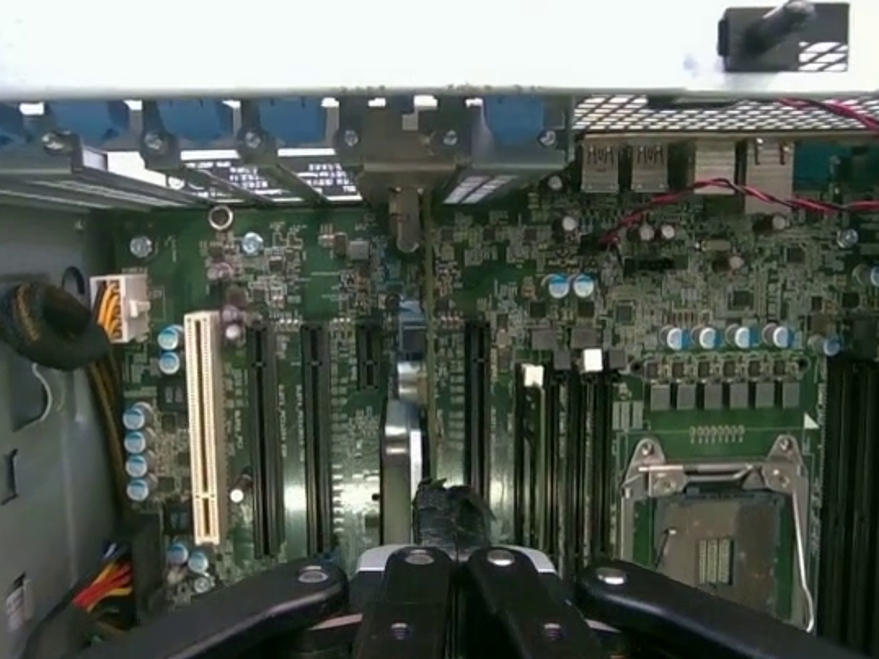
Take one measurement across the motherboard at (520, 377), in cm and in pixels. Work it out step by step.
Real size ≈ 27.5 cm
Edge pixels: (122, 362), (828, 390)
Size in pixels = √((828 − 122)² + (390 − 362)²) = 707 px
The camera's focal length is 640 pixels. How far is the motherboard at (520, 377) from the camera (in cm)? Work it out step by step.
Depth = focal length × real size ÷ size in pixels = 640 × 27.5 ÷ 707 = 24.9 cm
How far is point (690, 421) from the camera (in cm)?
25.1
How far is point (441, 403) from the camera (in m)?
0.25
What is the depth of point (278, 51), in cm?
9.1
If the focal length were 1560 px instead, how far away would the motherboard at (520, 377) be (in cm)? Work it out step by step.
Depth = focal length × real size ÷ size in pixels = 1560 × 27.5 ÷ 707 = 60.7 cm
